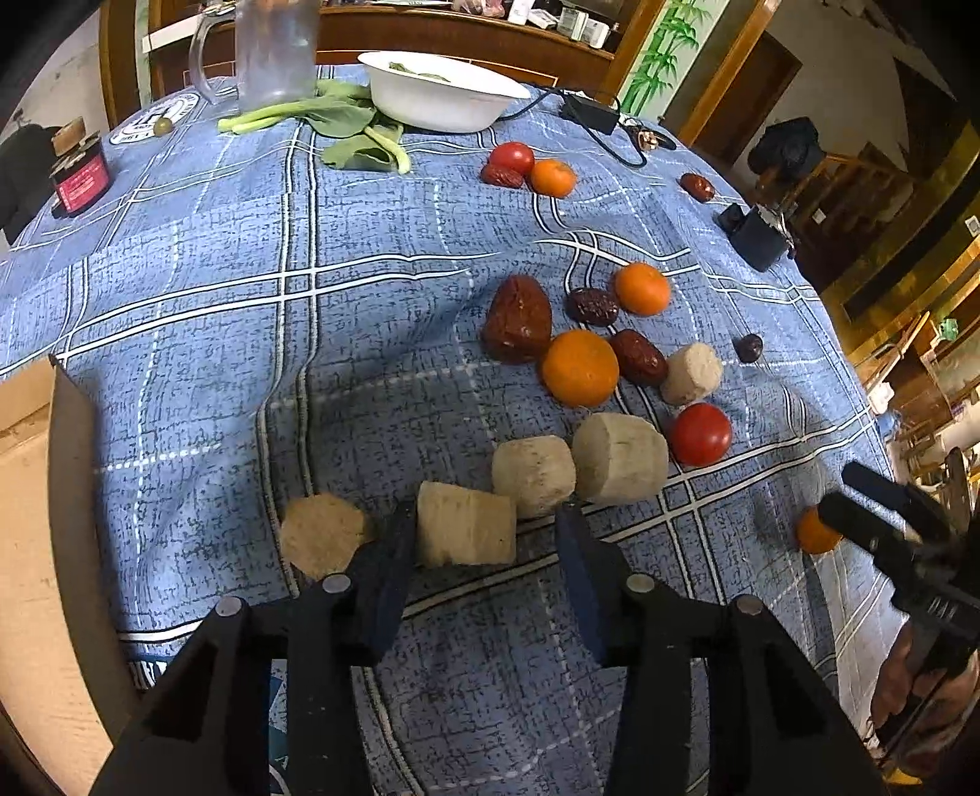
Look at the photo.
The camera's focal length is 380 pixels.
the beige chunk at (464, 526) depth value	10.2 centimeters
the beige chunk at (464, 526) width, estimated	2.9 centimeters
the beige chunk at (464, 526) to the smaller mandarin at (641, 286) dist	16.3 centimeters
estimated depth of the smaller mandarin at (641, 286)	19.0 centimeters
